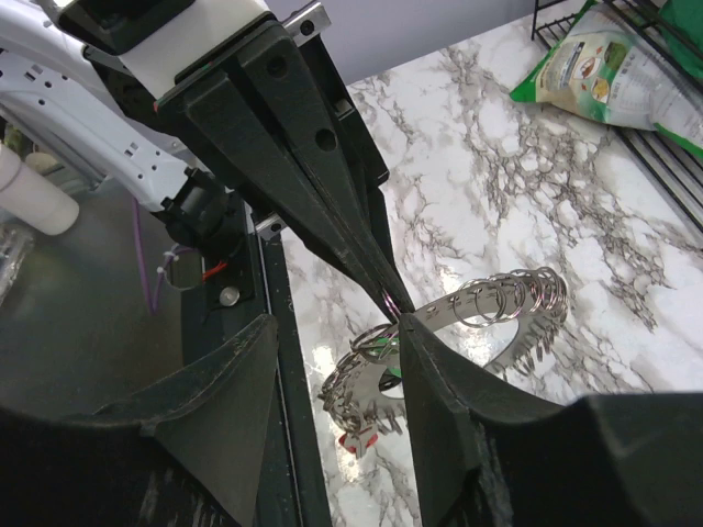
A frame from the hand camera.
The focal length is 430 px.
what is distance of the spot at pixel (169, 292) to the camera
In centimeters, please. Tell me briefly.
Around 63.8 centimeters.
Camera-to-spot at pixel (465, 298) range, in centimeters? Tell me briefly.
It's roughly 18.9 centimeters from the lens.
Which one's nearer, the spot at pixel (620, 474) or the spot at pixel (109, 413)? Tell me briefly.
The nearer one is the spot at pixel (620, 474).
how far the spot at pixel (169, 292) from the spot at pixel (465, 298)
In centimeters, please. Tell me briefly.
My estimate is 55.4 centimeters.
